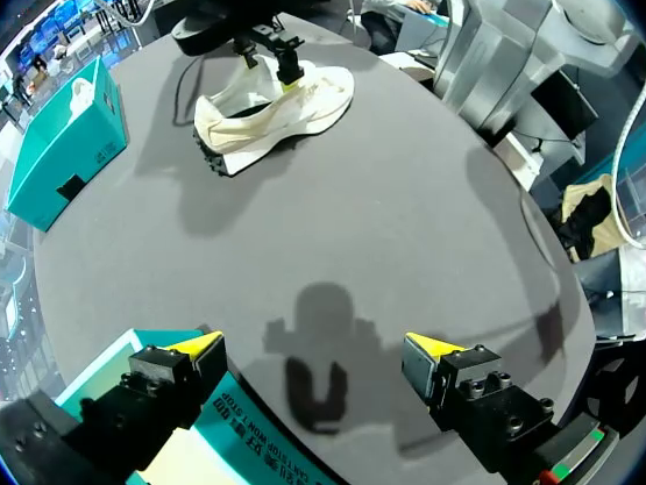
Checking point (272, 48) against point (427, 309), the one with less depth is point (272, 48).
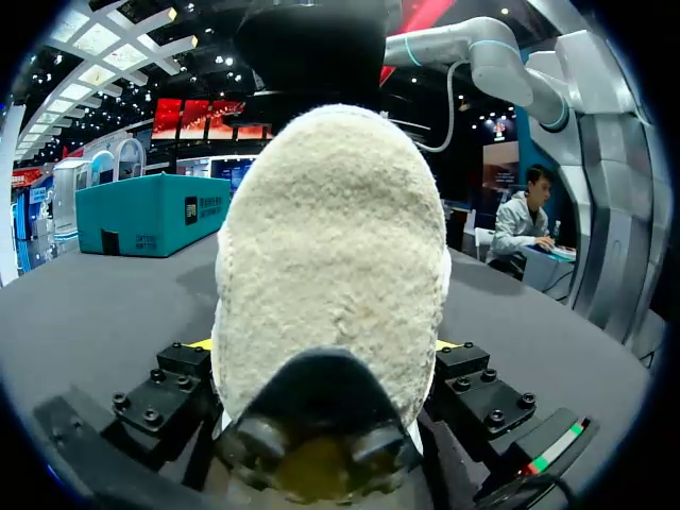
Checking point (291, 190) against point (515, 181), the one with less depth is point (291, 190).
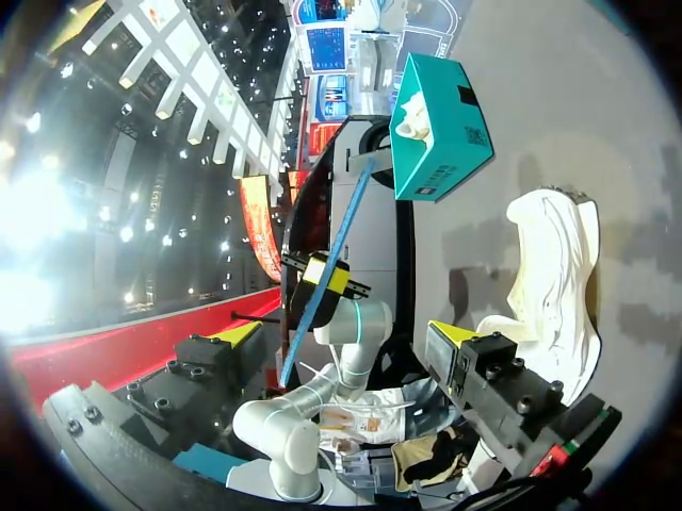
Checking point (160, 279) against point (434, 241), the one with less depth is point (434, 241).
